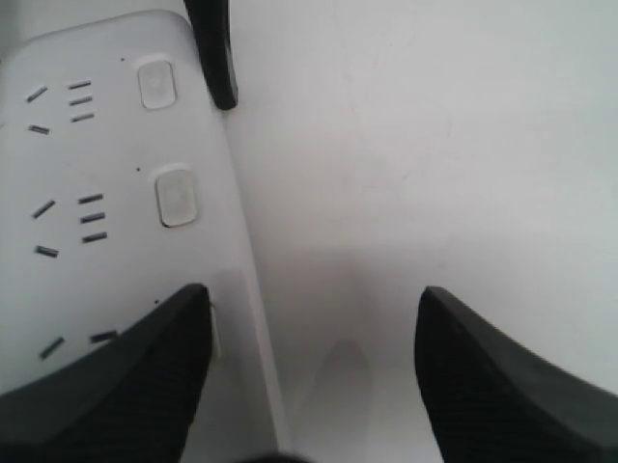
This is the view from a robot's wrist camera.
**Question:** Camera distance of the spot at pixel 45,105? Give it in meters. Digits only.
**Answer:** 0.159

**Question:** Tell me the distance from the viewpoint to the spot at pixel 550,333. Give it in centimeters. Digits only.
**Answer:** 15.1

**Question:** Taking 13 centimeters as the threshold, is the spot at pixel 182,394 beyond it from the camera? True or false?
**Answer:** False.

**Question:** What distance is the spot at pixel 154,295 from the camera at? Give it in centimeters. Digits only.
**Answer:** 13.5

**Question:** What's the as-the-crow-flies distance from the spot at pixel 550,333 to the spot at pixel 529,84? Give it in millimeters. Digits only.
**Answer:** 93

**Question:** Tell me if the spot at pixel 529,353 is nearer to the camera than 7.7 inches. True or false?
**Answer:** True.

